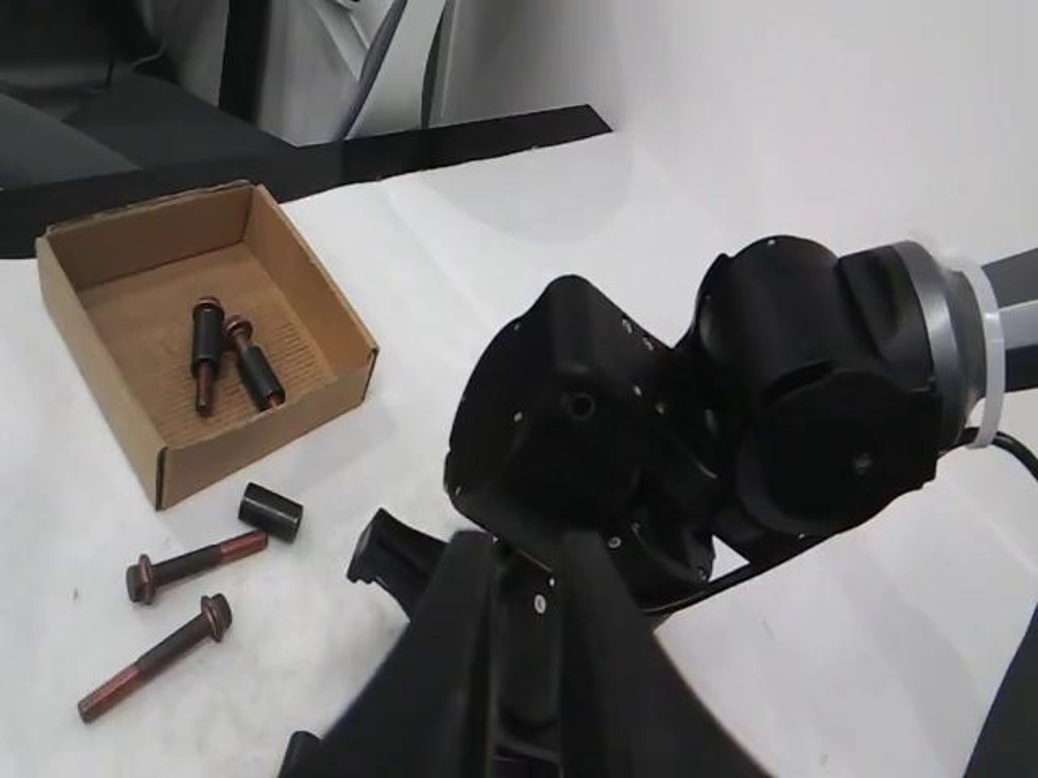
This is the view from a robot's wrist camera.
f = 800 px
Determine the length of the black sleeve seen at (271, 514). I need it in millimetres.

Around 31 mm

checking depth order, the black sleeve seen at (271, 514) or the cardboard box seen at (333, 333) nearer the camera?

The black sleeve

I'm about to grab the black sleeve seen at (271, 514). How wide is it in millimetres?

Around 19 mm

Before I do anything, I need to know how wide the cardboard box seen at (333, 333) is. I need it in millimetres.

Around 147 mm

